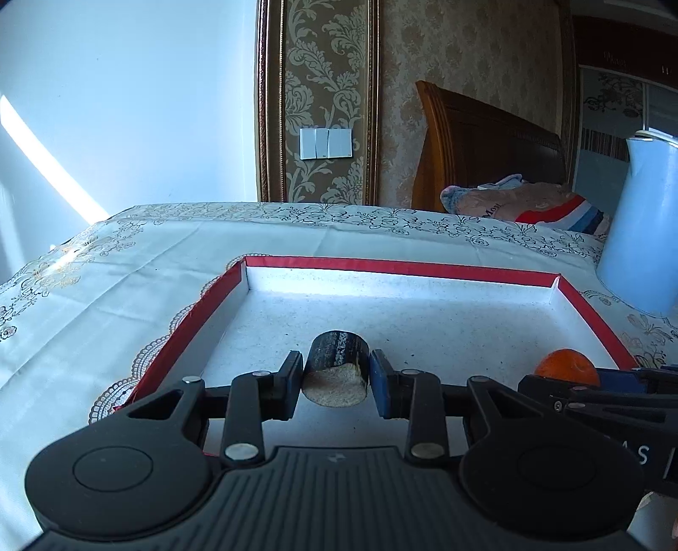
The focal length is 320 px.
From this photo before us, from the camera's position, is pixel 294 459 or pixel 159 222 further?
pixel 159 222

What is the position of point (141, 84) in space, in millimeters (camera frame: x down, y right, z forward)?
(-493, -484, 568)

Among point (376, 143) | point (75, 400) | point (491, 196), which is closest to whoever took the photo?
point (75, 400)

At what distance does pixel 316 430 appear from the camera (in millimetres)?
164

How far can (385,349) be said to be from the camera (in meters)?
0.23

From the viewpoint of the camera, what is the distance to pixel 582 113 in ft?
7.18

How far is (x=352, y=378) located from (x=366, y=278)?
15.0 cm

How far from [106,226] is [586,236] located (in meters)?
0.97

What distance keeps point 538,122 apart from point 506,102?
0.57 m

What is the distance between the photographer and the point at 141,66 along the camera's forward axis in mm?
544

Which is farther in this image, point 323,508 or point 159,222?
point 159,222

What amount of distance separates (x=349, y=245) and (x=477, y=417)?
33.5 cm

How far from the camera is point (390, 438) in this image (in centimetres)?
15.9

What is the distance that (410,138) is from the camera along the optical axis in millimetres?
1100

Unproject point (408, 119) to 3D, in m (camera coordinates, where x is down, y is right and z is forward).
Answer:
(-0.611, 0.277, 1.061)

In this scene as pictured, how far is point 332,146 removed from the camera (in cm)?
87.5

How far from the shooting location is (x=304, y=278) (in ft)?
0.93

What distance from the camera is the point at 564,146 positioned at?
6.705ft

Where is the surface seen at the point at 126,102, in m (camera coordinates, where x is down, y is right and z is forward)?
(-0.448, -0.519, 0.570)

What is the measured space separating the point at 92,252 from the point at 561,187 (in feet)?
7.04

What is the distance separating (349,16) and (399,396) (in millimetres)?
1044

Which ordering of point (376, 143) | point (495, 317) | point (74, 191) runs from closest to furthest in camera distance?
point (495, 317) < point (74, 191) < point (376, 143)

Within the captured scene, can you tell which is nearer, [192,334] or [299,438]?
[299,438]
